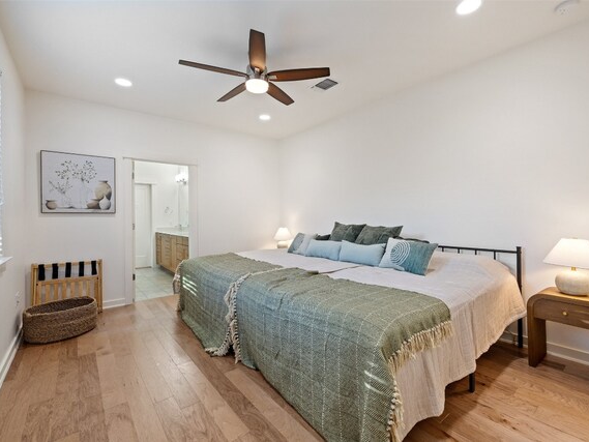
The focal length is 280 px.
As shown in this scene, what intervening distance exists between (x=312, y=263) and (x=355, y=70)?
2.03 metres

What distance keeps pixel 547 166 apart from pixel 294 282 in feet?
7.67

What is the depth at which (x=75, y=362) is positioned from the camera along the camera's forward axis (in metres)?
2.26

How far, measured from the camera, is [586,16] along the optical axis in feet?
6.92

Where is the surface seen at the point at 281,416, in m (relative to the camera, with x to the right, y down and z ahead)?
(-0.08, 1.15, 1.64)

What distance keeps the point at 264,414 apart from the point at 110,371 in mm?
1321

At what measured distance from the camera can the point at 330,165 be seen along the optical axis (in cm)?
434

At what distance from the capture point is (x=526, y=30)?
2.25 meters

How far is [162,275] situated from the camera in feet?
18.4

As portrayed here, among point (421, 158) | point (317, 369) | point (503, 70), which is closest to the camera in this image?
point (317, 369)

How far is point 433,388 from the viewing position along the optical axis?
1416mm

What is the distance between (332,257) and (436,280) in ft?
3.94

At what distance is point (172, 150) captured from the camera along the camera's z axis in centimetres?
412

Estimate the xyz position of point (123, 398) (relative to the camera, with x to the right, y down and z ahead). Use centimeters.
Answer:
(-111, 116, 183)

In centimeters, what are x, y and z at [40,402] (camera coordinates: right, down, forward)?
(-162, 116, 179)

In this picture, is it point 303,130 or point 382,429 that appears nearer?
point 382,429

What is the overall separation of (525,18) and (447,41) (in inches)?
20.4

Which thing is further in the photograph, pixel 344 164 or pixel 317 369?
pixel 344 164

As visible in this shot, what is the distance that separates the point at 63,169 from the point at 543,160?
4.99 metres

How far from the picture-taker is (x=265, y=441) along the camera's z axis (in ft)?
4.79

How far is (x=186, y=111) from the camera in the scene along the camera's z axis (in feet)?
12.6

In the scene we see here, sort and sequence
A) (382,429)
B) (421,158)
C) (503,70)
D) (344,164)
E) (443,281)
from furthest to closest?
1. (344,164)
2. (421,158)
3. (503,70)
4. (443,281)
5. (382,429)

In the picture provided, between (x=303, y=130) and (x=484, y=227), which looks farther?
(x=303, y=130)
